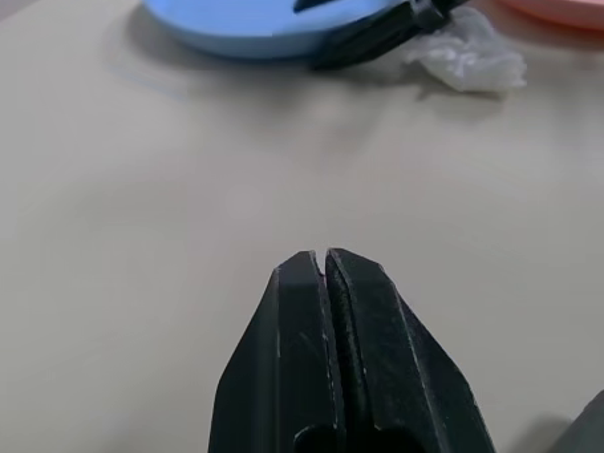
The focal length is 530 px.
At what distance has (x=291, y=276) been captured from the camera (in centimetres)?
8.3

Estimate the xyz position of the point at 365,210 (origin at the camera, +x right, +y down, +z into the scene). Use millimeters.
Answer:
(28, -7, 235)

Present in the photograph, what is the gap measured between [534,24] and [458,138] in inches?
5.22

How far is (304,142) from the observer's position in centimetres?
27.3

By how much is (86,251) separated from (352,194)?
121mm

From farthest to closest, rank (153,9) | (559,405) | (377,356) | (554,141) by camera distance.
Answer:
(153,9) > (554,141) > (559,405) > (377,356)

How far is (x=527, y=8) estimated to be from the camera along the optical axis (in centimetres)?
33.6

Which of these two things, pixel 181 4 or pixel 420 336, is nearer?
pixel 420 336

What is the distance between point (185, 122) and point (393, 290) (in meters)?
0.238

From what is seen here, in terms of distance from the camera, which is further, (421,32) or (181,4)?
(181,4)

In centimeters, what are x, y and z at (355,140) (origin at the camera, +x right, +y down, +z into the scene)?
(2.7, -4.4, 27.1)

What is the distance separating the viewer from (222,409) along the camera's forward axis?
63 mm

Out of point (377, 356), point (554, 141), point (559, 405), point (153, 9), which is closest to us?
point (377, 356)

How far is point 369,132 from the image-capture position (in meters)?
0.275

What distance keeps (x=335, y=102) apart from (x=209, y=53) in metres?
0.104

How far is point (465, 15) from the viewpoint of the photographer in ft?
1.011

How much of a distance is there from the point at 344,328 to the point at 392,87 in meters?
0.254

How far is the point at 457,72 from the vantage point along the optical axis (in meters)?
0.293

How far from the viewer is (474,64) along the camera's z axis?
290 mm

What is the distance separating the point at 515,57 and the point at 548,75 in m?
0.029

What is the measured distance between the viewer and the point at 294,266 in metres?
0.087

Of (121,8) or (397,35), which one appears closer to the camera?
(397,35)

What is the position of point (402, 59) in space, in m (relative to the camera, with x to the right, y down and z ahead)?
(0.062, -0.103, 0.324)
